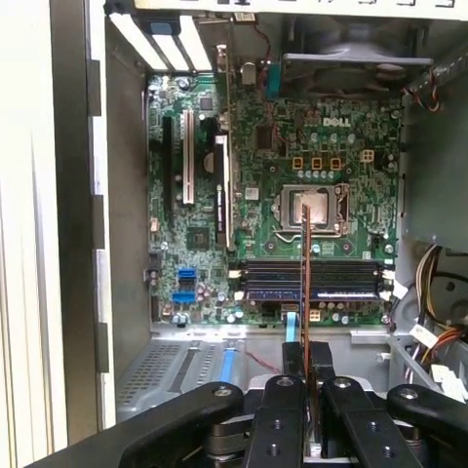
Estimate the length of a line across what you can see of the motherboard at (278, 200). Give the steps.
Actual span ~ 24.2 cm
Endpoints: (149, 199), (396, 202)
Span in pixels = sqrt((396 - 149)**2 + (202 - 199)**2) = 247 px
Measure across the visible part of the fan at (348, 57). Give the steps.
Actual span ~ 9.0 cm
Endpoints: (283, 55), (432, 61)
Span in pixels = sqrt((432 - 283)**2 + (61 - 55)**2) = 149 px
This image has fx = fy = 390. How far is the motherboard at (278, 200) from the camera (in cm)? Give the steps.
Distance = focal length * actual span / span in pixels = 390 * 24.2 / 247 = 38.2 cm
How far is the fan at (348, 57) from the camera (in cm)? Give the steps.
Distance = focal length * actual span / span in pixels = 390 * 9.0 / 149 = 23.6 cm
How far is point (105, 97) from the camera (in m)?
0.220
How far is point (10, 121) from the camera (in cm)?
37.7
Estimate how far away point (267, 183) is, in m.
0.376
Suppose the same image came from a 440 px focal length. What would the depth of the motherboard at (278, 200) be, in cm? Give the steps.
Distance = focal length * actual span / span in pixels = 440 * 24.2 / 247 = 43.1 cm
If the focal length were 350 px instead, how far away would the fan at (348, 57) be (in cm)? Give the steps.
Distance = focal length * actual span / span in pixels = 350 * 9.0 / 149 = 21.1 cm
